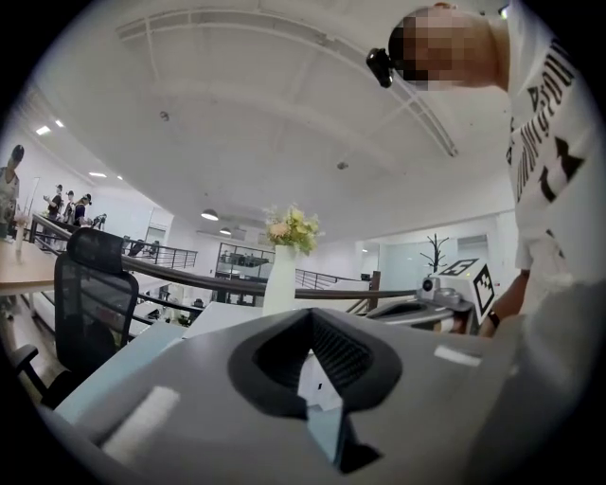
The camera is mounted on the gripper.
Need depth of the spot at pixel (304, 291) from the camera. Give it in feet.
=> 3.3 feet
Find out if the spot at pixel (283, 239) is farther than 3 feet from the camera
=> no
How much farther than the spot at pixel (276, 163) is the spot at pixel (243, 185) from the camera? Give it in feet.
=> 2.3 feet
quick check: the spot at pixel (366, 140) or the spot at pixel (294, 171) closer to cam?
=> the spot at pixel (366, 140)
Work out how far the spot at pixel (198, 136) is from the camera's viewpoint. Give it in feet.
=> 6.9 feet
